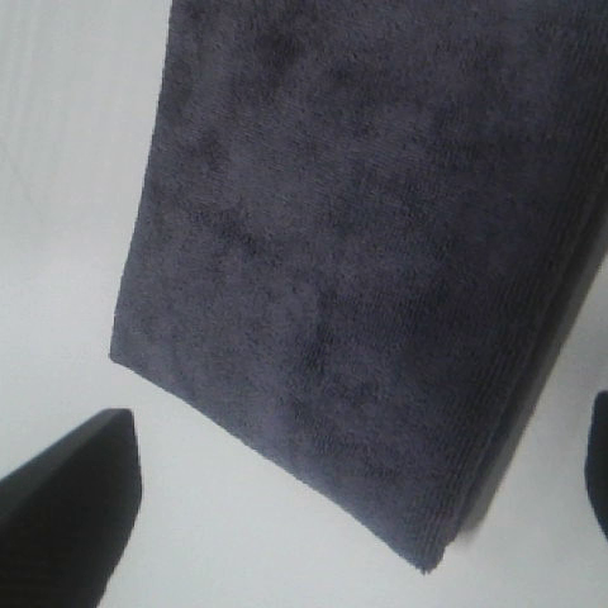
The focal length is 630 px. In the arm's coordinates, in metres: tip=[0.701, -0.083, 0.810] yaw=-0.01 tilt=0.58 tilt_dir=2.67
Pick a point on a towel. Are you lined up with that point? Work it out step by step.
Towel: at (375, 171)
Where the gripper would land: (455, 380)
Offset right in the image ≈ -0.027 m
Offset up in the image ≈ 0.056 m
Image right, in the arm's axes = (cos(yaw), sin(yaw)) = (cos(-0.01), sin(-0.01)) = (1.000, -0.010)
Image up, in the arm's axes = (-sin(yaw), cos(yaw)) = (0.010, 1.000)
Move = offset right * image right + offset up * image up = -0.027 * (1.000, -0.010) + 0.056 * (0.010, 1.000) = (-0.026, 0.056) m
Target = tip + move = (0.701, -0.083) + (-0.026, 0.056) = (0.675, -0.027) m
Distance to move = sqrt((-0.026)^2 + 0.056^2) = 0.062 m
Lined up (within 0.02 m)? 0.062 >= 0.02, so no
